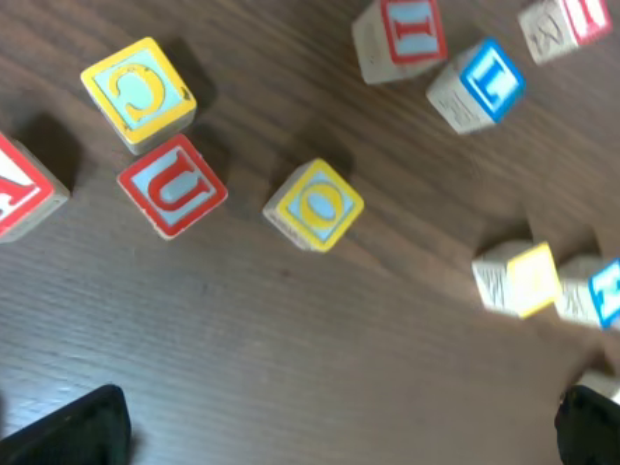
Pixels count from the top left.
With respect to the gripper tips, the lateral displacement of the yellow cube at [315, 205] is 0.4 in left.
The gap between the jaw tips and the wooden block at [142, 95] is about 5.4 in.
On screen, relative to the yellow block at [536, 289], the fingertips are lower.
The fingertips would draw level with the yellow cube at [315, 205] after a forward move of 4.3 in.
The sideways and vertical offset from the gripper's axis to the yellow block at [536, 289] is 4.1 in right and 1.9 in down.
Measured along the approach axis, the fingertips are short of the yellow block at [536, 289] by 5.2 in.
